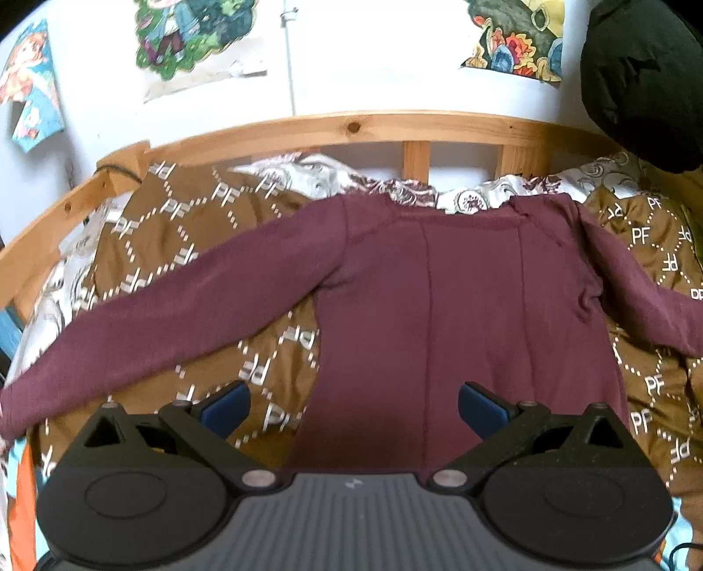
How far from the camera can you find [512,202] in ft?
1.579

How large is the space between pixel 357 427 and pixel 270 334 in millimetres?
136

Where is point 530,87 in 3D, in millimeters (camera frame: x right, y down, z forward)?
(366, -452, 495)

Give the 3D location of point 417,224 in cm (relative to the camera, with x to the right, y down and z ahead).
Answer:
(8.6, -10.9, 43.3)

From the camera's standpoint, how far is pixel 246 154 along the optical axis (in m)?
0.509

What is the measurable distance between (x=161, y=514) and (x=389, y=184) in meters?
0.564

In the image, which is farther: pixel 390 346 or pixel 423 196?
pixel 423 196

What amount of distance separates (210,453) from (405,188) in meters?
0.541

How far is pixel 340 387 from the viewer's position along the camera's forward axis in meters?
0.306

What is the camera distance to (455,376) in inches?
11.94

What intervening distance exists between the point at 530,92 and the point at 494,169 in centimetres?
20.4

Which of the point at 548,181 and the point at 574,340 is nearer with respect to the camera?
the point at 574,340

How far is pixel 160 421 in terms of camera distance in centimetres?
8.0

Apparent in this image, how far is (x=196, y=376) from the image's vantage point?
0.895ft

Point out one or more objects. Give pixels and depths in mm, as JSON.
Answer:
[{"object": "wooden bed rail", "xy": [352, 127], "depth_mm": 497}, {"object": "brown patterned bedspread", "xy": [183, 229], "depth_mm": 352}]

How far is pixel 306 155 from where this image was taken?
51.9cm

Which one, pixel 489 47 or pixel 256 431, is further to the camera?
pixel 489 47

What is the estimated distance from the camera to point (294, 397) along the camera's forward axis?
11.84 inches
